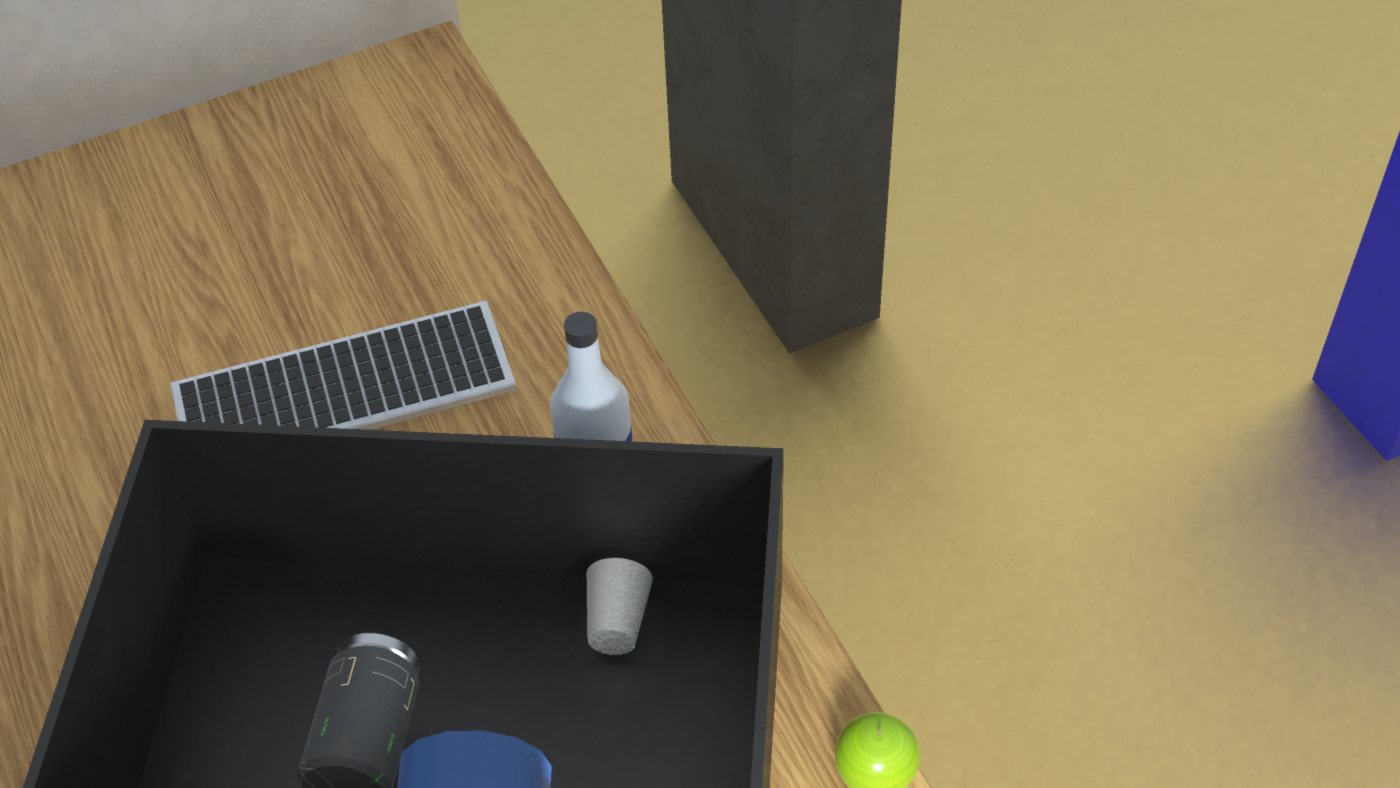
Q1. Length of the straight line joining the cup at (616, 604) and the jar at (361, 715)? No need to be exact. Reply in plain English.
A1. In the real scene, the cup at (616, 604) and the jar at (361, 715) are separated by 1 ft, point to point.

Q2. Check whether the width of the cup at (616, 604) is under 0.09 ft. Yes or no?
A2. No.

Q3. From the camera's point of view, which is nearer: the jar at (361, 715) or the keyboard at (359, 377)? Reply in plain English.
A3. Of the jar at (361, 715) and the keyboard at (359, 377), the lower depth value goes to the jar.

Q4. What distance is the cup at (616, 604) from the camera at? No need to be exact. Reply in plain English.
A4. The distance from the camera to the cup at (616, 604) is 6 ft.

